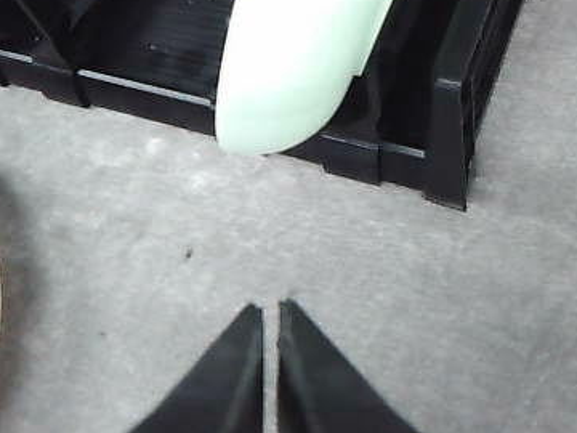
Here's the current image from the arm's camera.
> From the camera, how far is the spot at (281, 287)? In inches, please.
It's 10.6 in away.
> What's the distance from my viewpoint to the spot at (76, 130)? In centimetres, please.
The depth is 32.3 cm.
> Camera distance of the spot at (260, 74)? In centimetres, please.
17.1 cm from the camera.
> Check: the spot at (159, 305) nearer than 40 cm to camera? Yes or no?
yes
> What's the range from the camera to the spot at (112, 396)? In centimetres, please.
It's 26.8 cm away.
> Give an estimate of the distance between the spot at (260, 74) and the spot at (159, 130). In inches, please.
My estimate is 5.9 in.
